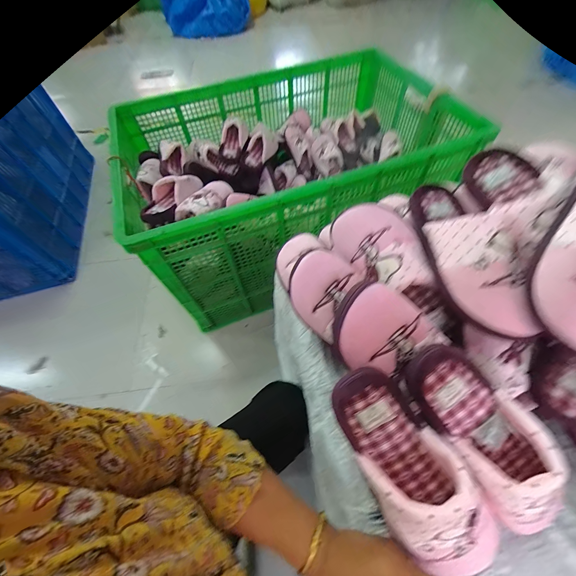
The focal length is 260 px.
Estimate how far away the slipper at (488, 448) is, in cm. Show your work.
Opposite edges: (422, 347), (551, 523)
Actual size across the line of sight ≈ 21.7 cm
Size in pixels = sqrt((551 - 422)^2 + (523 - 347)^2) = 218 px
Depth = focal length * actual size / size in pixels = 260 * 21.7 / 218 = 25.9 cm
